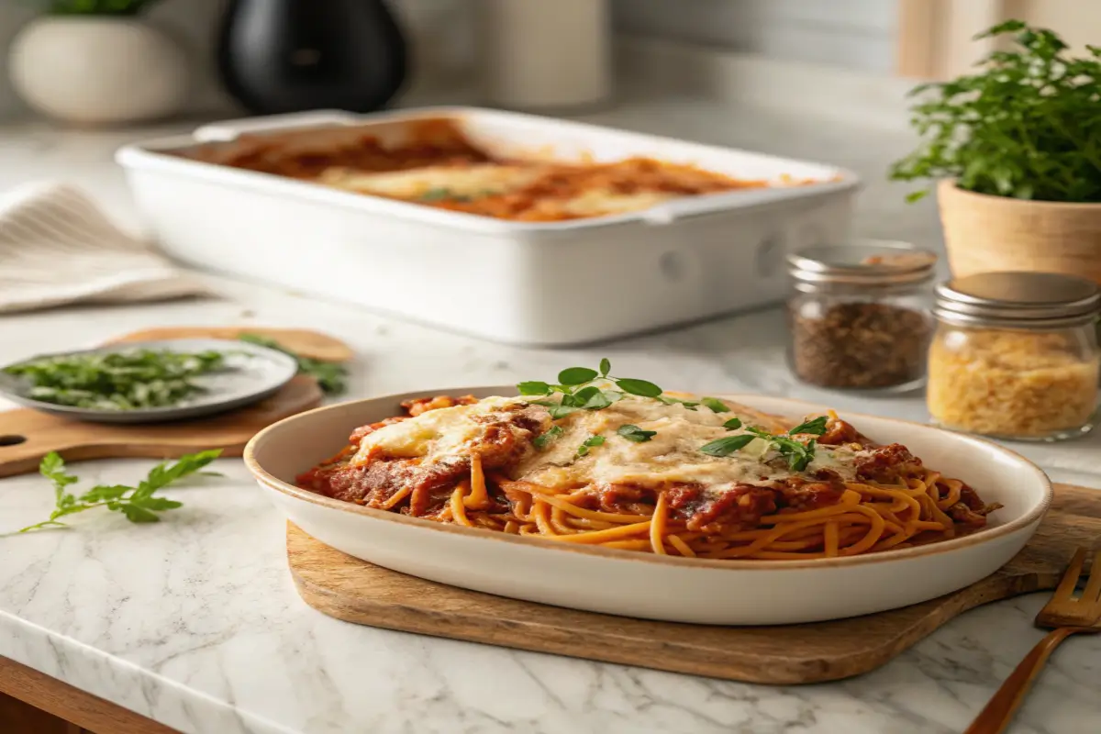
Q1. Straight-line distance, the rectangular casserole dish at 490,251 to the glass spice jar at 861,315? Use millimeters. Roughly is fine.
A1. 185 mm or so.

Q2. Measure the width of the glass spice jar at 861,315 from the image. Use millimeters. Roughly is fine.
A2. Best guess: 68 mm.

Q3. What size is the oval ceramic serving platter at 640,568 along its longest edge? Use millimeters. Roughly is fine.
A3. Roughly 261 mm at its longest.

